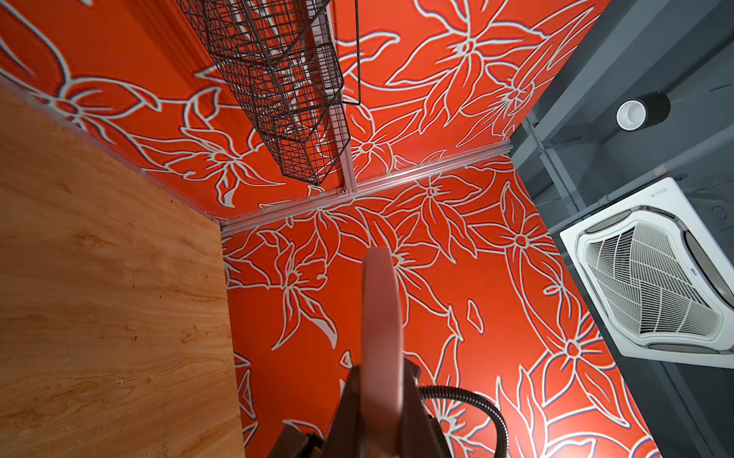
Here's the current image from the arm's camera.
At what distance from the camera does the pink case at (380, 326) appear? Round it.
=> 7 cm
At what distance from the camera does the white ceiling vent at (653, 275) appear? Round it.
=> 161 cm
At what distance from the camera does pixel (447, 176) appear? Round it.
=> 89 cm
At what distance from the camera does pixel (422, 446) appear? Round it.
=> 6 cm
